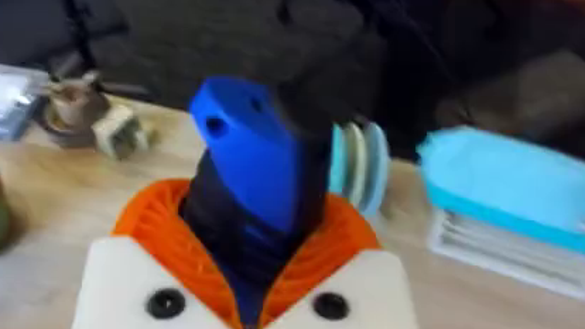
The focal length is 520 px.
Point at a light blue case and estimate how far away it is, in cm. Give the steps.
Location: (570, 202)
Endpoints: (523, 233), (549, 149)
Span in the image = sqrt((549 - 523)^2 + (233 - 149)^2) = 88 px
Physical span: about 9.9 cm
Distance from the camera = focal length * physical span / span in the image = 520 * 9.9 / 88 = 58.5 cm
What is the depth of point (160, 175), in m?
0.742
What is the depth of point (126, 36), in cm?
239.9
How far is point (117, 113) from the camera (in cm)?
74.1
